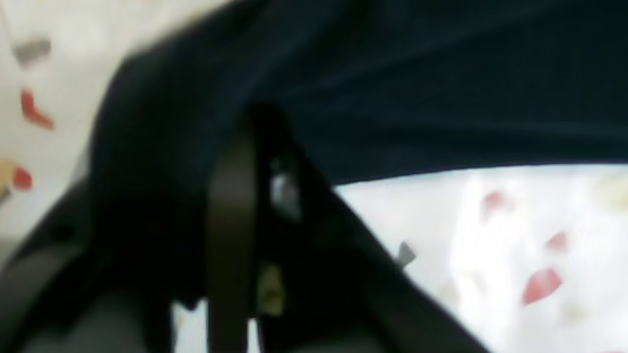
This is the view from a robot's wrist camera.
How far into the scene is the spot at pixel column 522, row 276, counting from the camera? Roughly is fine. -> 17 cm
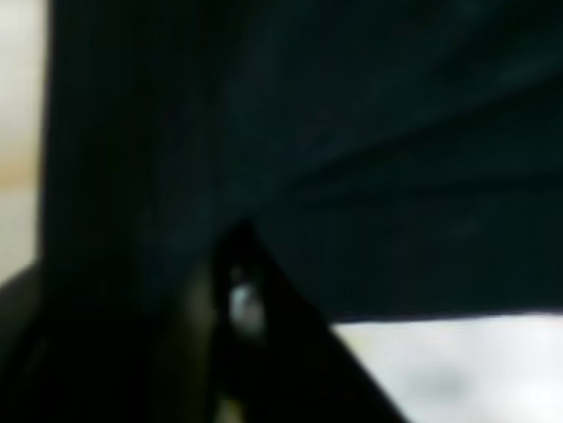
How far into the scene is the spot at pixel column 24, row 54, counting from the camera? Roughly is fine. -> 13 cm
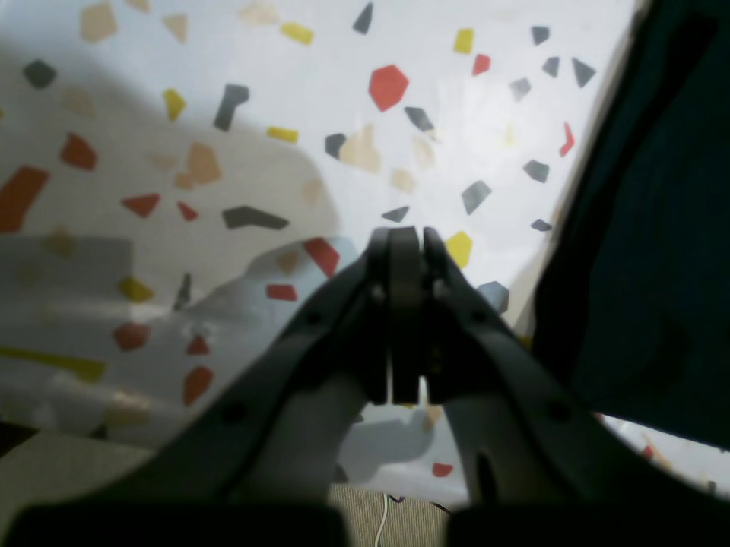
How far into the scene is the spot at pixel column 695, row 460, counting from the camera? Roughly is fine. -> 18 cm
